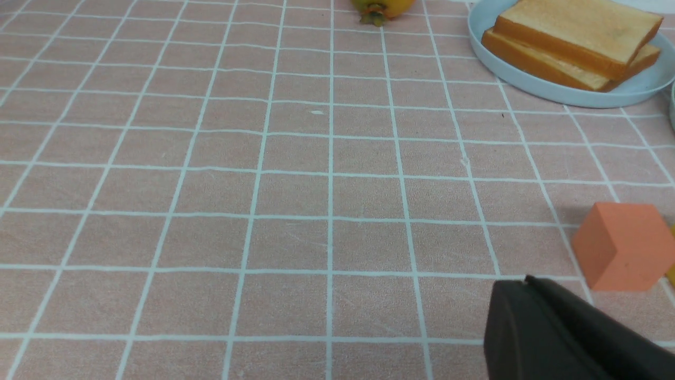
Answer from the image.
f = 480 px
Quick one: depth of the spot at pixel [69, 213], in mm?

Approx. 268 millimeters

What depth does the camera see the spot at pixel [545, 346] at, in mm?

Approx. 90 millimeters

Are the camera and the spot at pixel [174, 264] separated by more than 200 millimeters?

Yes

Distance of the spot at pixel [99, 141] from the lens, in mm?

Approx. 310 millimeters

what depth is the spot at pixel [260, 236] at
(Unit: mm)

Approx. 268 millimeters

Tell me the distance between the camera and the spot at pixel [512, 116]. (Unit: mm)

Approx. 372 millimeters

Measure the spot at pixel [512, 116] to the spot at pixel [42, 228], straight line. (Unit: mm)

Approx. 326 millimeters

